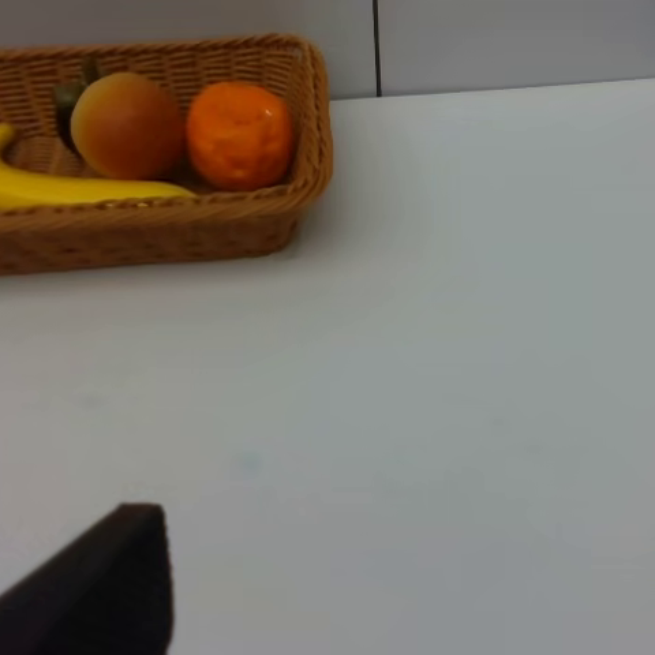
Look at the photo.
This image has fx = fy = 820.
The gripper's remaining advance to be level with the tan basket at (145, 234) is 360 millimeters.
I need to move sideways to line up with the tan basket at (145, 234), and the move is 157 millimeters to the left.
